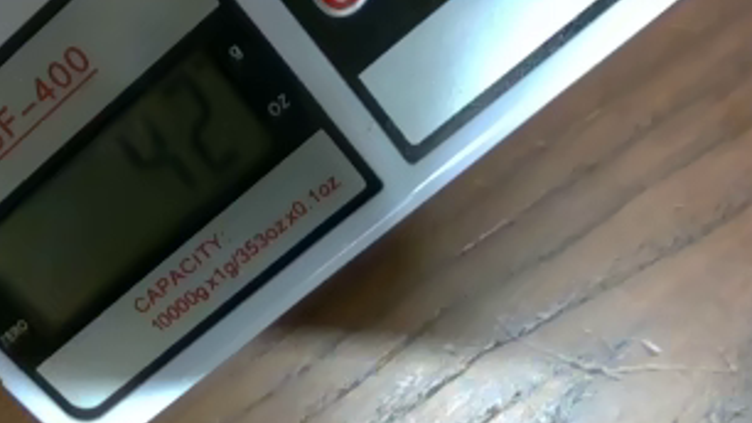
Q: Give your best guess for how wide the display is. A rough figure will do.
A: 0.02m
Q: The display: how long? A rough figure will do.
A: 0.05m
